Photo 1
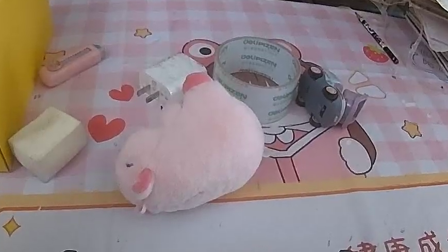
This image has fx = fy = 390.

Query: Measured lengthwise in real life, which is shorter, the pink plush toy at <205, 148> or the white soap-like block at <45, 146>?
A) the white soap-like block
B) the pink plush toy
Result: A)
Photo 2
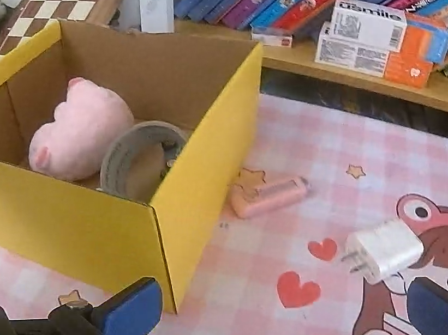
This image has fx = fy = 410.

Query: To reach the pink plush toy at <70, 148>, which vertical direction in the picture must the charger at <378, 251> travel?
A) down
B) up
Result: B)
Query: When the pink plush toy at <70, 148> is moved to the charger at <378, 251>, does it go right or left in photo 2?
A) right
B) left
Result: A)
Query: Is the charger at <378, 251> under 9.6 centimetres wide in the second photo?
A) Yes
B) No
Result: A)
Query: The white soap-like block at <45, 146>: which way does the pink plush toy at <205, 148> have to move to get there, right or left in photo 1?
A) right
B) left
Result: B)
